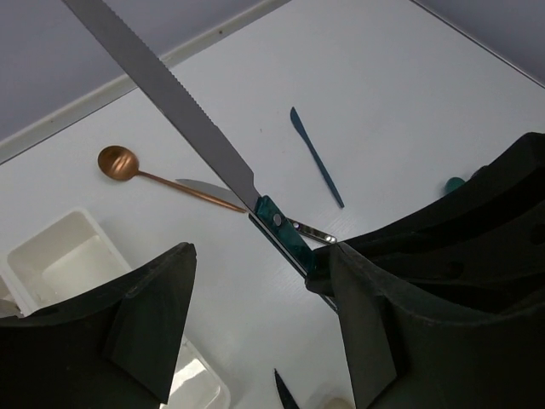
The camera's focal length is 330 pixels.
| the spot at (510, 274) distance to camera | 11.1 centimetres |
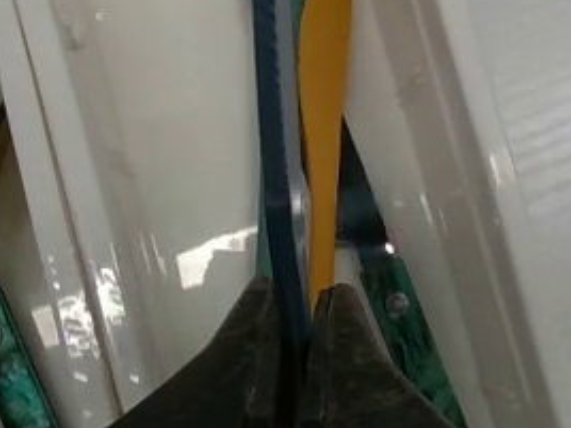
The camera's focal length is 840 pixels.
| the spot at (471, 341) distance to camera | 23.3 centimetres |
